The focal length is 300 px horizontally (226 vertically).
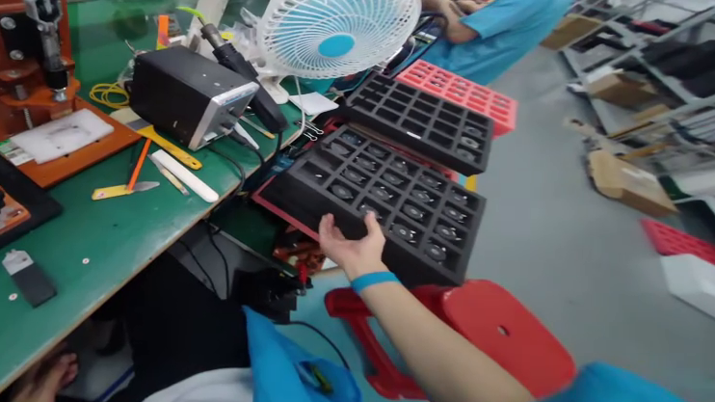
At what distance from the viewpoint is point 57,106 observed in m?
0.21

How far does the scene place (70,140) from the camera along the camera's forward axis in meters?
0.27

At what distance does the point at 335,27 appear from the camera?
41.8 cm

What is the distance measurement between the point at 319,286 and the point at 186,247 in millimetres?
524

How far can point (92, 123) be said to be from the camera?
0.972ft

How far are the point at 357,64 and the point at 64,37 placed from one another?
1.514 ft

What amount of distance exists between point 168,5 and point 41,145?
1.00m

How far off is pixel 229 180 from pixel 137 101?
21.9 cm

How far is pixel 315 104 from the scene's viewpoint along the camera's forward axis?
2.170 feet

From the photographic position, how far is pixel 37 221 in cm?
22.7

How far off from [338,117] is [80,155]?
0.74 meters

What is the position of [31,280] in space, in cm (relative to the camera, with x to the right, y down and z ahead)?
(-27.7, 11.8, 21.1)

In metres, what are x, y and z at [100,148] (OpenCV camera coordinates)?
(-0.302, -0.074, 0.300)

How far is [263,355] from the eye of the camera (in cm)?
44.5

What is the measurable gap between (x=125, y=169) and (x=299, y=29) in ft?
1.20

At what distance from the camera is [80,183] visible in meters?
0.28

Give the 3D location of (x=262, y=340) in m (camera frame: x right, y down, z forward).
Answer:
(-0.126, 0.257, 0.484)

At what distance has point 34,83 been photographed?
187 millimetres
